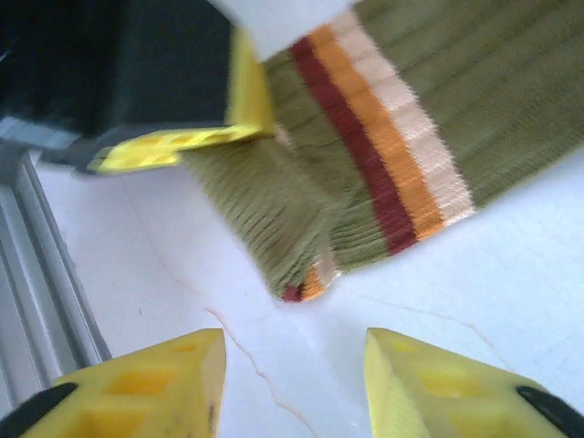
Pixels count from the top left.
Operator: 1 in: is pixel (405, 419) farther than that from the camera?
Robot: Yes
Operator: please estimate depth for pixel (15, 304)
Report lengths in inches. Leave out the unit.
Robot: 9
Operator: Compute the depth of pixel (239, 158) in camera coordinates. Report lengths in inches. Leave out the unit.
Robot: 5
